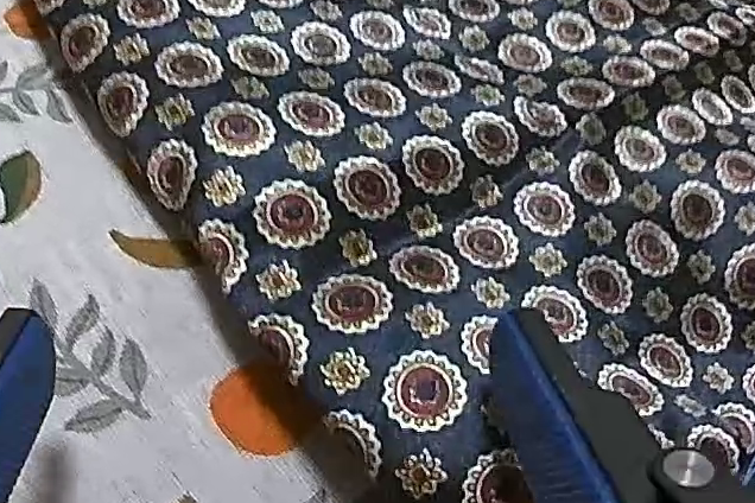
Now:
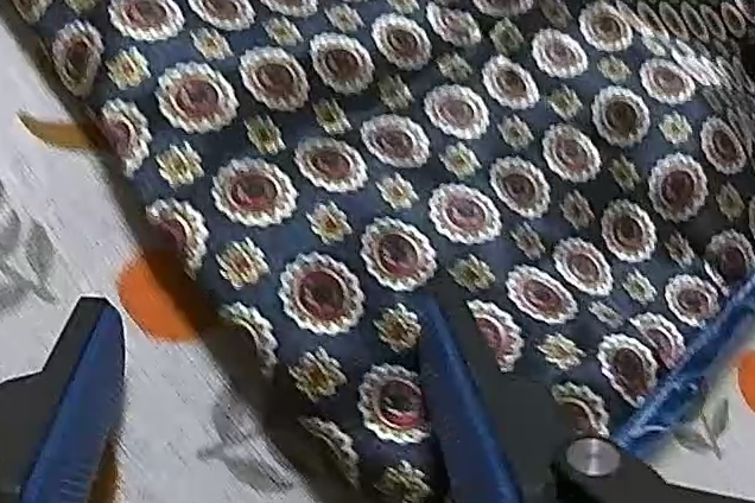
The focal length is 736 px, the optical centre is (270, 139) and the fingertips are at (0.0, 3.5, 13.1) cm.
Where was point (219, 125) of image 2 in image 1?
[314, 240]
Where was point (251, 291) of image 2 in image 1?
[354, 396]
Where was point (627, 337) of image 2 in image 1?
[710, 427]
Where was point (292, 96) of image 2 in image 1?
[385, 205]
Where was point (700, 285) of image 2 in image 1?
out of view
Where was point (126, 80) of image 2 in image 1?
[222, 198]
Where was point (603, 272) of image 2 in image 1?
[684, 365]
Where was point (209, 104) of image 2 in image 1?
[304, 220]
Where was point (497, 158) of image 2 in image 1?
[584, 256]
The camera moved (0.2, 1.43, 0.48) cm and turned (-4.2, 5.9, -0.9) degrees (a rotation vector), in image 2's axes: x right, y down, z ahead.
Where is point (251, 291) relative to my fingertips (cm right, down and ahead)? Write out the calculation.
Match in image 1: (354, 396)
Lens distortion: too large to triangulate
Depth: about 13.6 cm
Right of the camera = (x - centre x) * depth / focal length = (251 - 270) * 13.6 / 736 = -0.4 cm
Down from the camera = (y - centre y) * depth / focal length = (291 - 139) * 13.6 / 736 = 2.8 cm
Offset = (right, down, depth) - fingertips = (-0.4, 2.8, 13.6) - (0.0, 3.5, 13.1) = (-0.4, -0.7, 0.5) cm
Is that point where the fingertips would close? maybe
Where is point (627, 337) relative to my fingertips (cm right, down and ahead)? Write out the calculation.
Match in image 1: (710, 427)
Lens distortion: too large to triangulate
Depth: about 14.4 cm
Right of the camera: about 7.9 cm
Down from the camera: about 4.4 cm
Offset = (right, down, depth) - fingertips = (7.9, 4.4, 14.4) - (0.0, 3.5, 13.1) = (7.9, 0.9, 1.3) cm
Is that point where the fingertips would close? no
